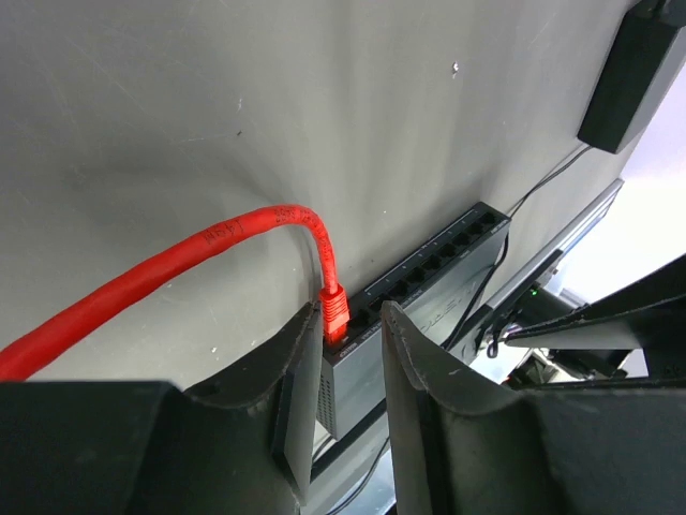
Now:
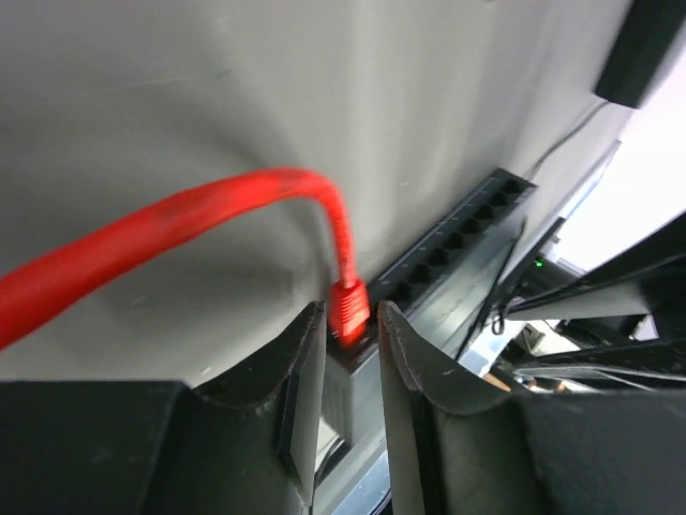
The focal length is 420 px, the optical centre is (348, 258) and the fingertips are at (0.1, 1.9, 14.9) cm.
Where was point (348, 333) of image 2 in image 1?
[331, 332]
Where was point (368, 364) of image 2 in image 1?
[347, 360]
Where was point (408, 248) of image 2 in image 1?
[392, 266]
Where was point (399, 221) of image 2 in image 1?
[381, 243]
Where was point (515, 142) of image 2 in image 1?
[495, 180]
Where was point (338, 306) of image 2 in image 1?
[322, 309]
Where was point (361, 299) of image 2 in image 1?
[342, 304]
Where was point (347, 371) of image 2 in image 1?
[331, 366]
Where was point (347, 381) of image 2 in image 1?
[331, 376]
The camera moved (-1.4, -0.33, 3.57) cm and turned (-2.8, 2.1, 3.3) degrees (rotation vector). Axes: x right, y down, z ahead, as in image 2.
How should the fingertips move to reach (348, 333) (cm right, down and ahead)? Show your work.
Match in image 1: (331, 332)
Lens distortion: small
With the camera's turn undone = (331, 332) rotated by (2.8, -2.1, -3.3) degrees = (319, 312)
Parallax in x = 319 - 348 = -29 px
Pixels from centre = 319 - 348 = -29 px
Depth = (focal length * move right - pixels from centre * move ahead) / parallax = (420 * (-1.4) - (-29) * 3.57) / (-29) = (-588 - (-103.53)) / (-29) = -484.47 / (-29) = 16.7 cm
Right of the camera = (x - centre x) * depth / focal length = (348 - 348) * 16.7 / 420 = 0.0 cm
Down from the camera = (y - centre y) * depth / focal length = (333 - 258) * 16.7 / 420 = 3.0 cm
From the fingertips = (right, down, depth) - fingertips = (0.0, 3.0, 16.7) - (0.1, 1.9, 14.9) = (-0.1, 1.1, 1.8) cm
Is that point where the fingertips would close? no
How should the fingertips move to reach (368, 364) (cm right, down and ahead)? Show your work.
Match in image 1: (347, 360)
Lens distortion: small
With the camera's turn undone = (347, 360) rotated by (2.8, -2.1, -3.3) degrees = (337, 339)
Parallax in x = 337 - 368 = -31 px
Pixels from centre = 337 - 348 = -11 px
Depth = (focal length * move right - pixels from centre * move ahead) / parallax = (420 * (-1.4) - (-11) * 3.57) / (-31) = (-588 - (-39.27)) / (-31) = -548.73 / (-31) = 17.7 cm
Right of the camera = (x - centre x) * depth / focal length = (368 - 348) * 17.7 / 420 = 0.8 cm
Down from the camera = (y - centre y) * depth / focal length = (364 - 258) * 17.7 / 420 = 4.5 cm
From the fingertips = (right, down, depth) - fingertips = (0.8, 4.5, 17.7) - (0.1, 1.9, 14.9) = (0.7, 2.6, 2.8) cm
Is that point where the fingertips would close? no
